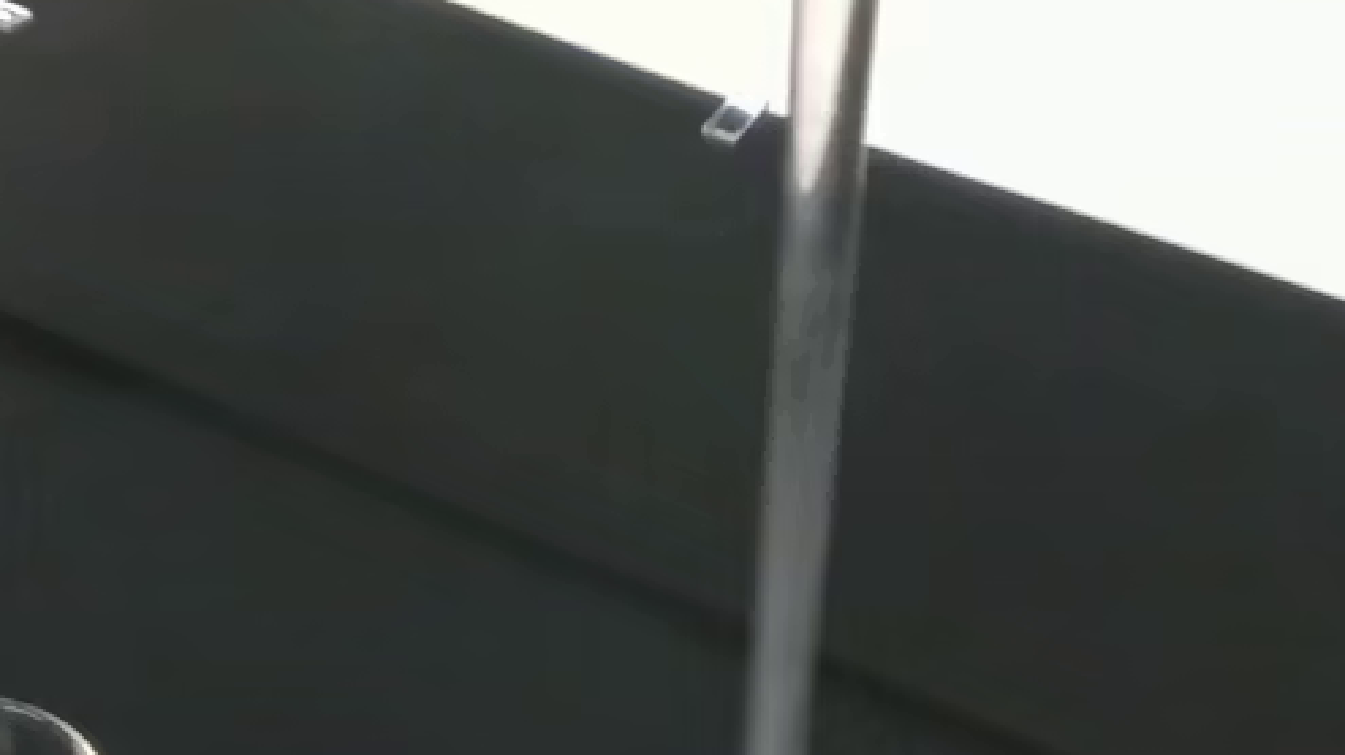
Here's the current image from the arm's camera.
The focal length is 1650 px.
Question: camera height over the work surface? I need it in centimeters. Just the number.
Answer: 37.6

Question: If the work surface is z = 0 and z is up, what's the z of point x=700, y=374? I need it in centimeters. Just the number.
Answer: 0.0

